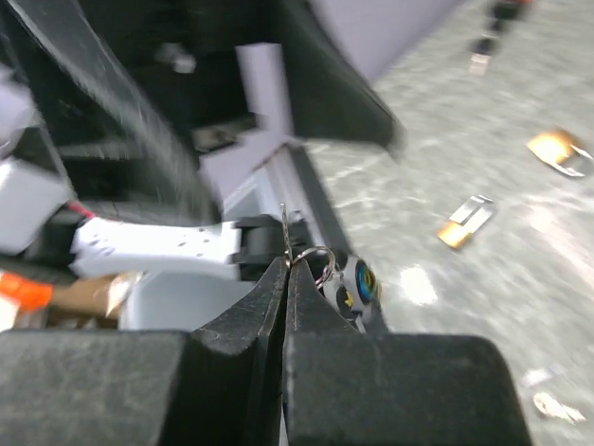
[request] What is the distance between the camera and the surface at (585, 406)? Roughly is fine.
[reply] Seen from the camera, the surface at (585, 406) lies at a depth of 13 in.
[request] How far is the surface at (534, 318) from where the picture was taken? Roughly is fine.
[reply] The photo places the surface at (534, 318) at a depth of 14 in.
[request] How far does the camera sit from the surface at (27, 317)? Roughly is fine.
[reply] In this image, the depth of the surface at (27, 317) is roughly 74 in.
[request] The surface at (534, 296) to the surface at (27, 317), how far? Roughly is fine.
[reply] The distance of the surface at (534, 296) from the surface at (27, 317) is about 88 in.
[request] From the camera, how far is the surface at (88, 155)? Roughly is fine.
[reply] The surface at (88, 155) appears at a camera distance of 6 in.
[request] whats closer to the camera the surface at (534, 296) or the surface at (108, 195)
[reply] Between the surface at (108, 195) and the surface at (534, 296), the nearer to the camera turns out to be the surface at (108, 195).
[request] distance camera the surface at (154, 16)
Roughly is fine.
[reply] The photo places the surface at (154, 16) at a depth of 6 in.
